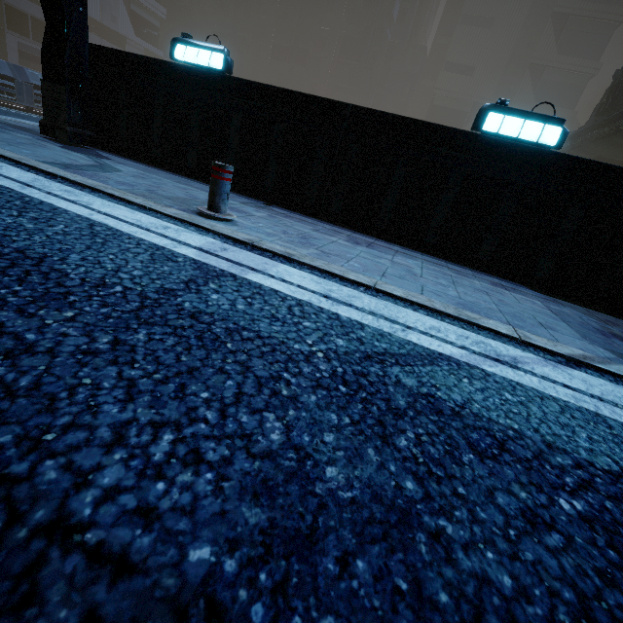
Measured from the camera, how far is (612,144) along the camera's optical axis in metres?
22.4

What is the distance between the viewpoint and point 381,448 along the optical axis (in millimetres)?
1069

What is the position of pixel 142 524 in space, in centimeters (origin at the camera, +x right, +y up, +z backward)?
(-37, -47, -68)

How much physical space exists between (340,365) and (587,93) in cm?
11043

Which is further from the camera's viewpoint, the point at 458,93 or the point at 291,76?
the point at 291,76

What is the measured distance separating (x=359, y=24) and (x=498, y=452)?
65839 millimetres

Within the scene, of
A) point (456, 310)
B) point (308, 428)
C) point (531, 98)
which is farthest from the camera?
point (531, 98)

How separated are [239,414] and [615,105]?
103ft

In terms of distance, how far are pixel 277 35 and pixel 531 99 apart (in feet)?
139

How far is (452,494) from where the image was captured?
973 millimetres

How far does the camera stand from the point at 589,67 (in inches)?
1738

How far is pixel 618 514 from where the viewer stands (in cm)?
108

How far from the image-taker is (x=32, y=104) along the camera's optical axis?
66.0 feet

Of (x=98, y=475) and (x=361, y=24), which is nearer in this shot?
(x=98, y=475)

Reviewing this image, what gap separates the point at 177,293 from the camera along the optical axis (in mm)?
1713

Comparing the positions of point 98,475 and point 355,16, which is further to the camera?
point 355,16

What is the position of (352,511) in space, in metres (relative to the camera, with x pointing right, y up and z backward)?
(0.11, -0.54, -0.84)

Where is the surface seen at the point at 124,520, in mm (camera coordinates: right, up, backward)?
(-409, -456, -680)

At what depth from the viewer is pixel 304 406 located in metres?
1.16

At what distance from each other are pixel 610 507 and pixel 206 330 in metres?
1.69

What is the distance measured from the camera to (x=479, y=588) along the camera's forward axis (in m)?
0.74

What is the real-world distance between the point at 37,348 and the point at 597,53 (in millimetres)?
69784

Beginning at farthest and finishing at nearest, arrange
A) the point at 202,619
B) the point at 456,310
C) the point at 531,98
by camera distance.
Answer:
the point at 531,98
the point at 456,310
the point at 202,619
